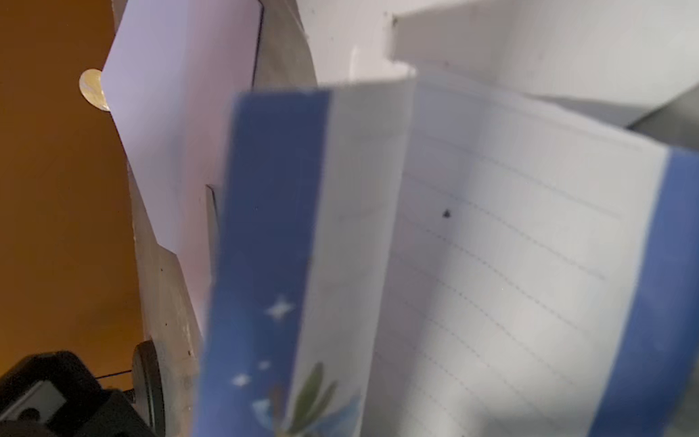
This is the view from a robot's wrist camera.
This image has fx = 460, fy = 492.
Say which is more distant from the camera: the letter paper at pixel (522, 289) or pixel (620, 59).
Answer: the letter paper at pixel (522, 289)
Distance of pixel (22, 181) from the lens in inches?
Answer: ~26.9 inches
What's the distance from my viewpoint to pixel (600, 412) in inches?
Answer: ~2.6 inches
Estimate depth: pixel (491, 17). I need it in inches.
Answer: ~3.2 inches
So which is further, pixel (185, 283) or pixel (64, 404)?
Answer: pixel (185, 283)
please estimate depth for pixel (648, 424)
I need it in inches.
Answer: ~2.3 inches
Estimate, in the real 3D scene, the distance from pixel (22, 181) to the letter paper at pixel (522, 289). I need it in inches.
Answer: ~29.1 inches
